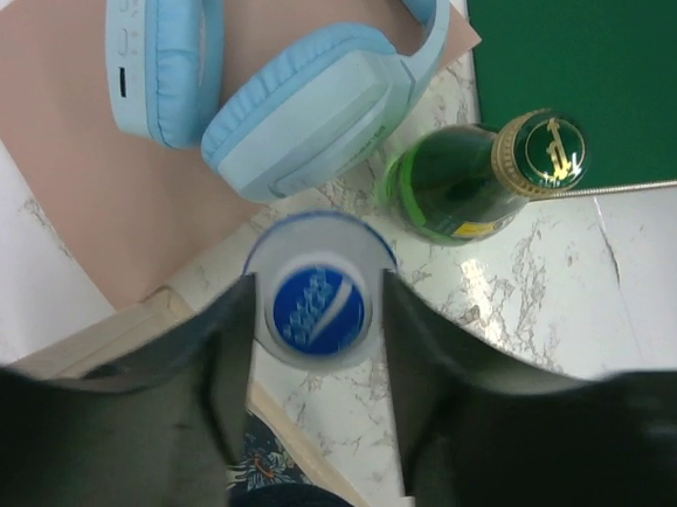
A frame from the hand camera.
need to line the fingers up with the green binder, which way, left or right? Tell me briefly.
Right.

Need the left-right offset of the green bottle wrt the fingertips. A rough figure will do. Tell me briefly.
0.06 m to the right, approximately.

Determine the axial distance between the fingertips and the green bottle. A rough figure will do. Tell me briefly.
0.06 m.

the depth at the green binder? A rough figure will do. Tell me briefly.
It's about 0.30 m away.

